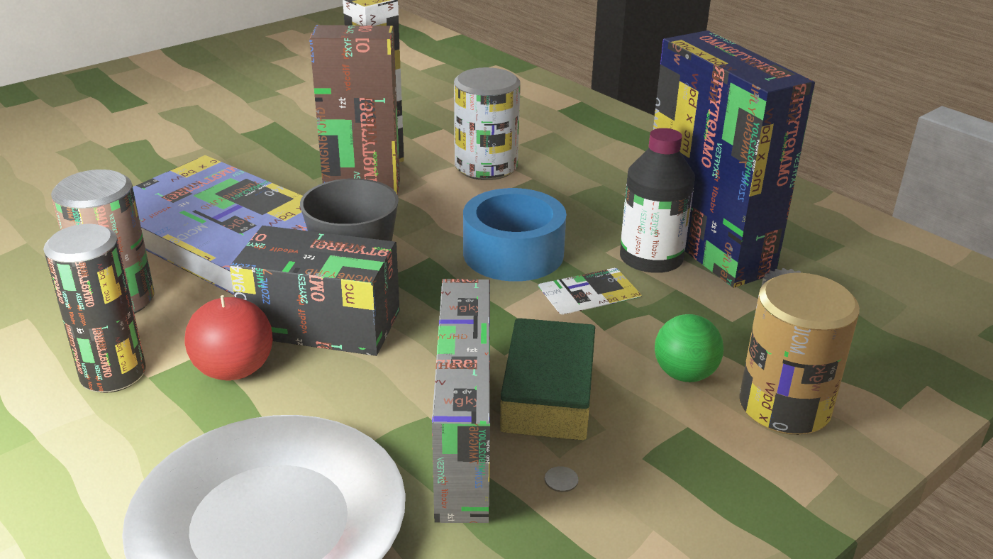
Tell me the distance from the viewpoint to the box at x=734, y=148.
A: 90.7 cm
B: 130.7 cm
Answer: A
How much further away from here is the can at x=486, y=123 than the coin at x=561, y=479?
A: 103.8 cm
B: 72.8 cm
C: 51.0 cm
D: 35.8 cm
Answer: D
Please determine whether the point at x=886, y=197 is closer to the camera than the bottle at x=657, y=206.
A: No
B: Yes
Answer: A
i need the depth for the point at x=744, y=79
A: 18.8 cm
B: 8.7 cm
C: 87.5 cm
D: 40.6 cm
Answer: C
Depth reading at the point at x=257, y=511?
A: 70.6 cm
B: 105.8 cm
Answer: A
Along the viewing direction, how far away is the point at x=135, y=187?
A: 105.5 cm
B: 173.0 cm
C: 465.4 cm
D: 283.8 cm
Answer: A
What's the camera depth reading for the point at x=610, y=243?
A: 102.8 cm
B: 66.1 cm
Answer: A
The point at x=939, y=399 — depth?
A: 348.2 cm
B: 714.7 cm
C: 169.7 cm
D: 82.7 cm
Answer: D
